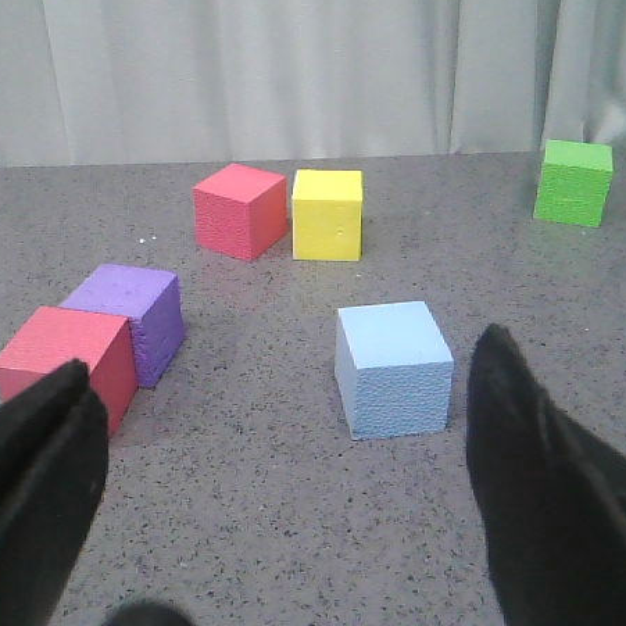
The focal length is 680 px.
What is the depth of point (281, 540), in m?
0.366
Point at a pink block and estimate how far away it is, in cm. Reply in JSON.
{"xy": [240, 201], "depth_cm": 57.7}
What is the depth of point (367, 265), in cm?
59.9
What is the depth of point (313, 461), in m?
0.411
